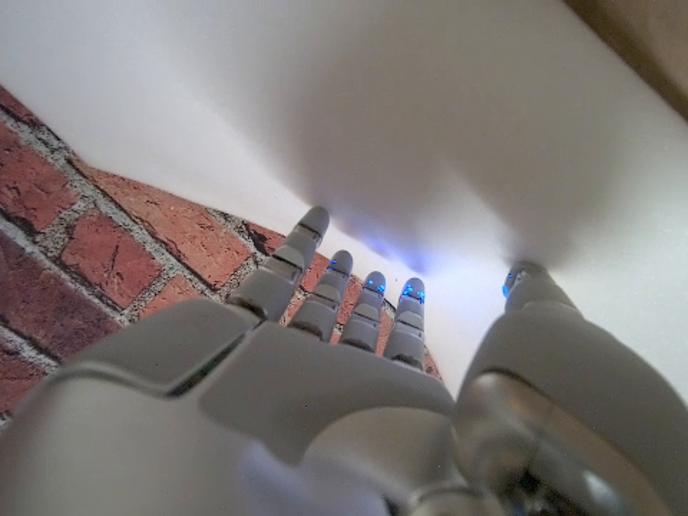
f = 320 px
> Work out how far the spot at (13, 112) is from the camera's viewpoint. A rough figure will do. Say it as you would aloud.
fourteen inches
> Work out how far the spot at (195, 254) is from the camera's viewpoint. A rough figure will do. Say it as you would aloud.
fifteen inches
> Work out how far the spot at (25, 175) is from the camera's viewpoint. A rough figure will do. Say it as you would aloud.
fourteen inches
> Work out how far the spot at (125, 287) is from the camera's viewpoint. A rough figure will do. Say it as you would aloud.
fourteen inches
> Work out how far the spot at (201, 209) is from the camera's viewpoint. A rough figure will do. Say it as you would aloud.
fifteen inches
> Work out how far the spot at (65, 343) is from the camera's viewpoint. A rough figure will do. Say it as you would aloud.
fourteen inches
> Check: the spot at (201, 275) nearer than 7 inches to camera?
no
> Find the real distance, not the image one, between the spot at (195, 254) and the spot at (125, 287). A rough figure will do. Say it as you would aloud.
three inches
